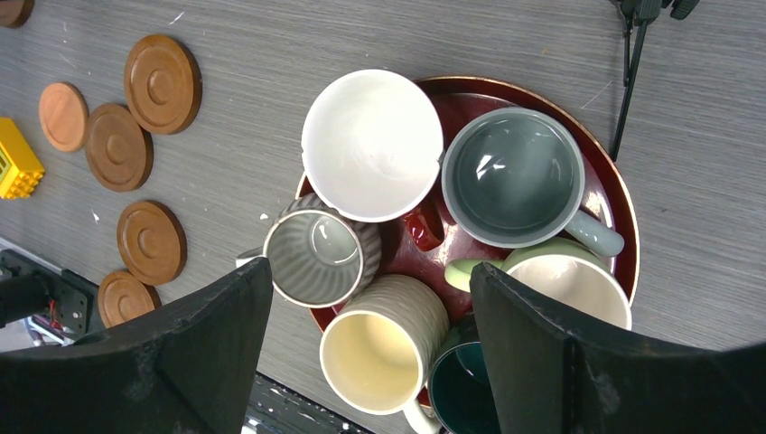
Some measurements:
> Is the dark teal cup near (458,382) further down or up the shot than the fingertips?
down
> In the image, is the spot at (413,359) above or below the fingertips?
below
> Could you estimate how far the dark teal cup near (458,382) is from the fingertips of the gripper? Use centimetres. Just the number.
24.1
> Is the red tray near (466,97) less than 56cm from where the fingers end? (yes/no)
yes
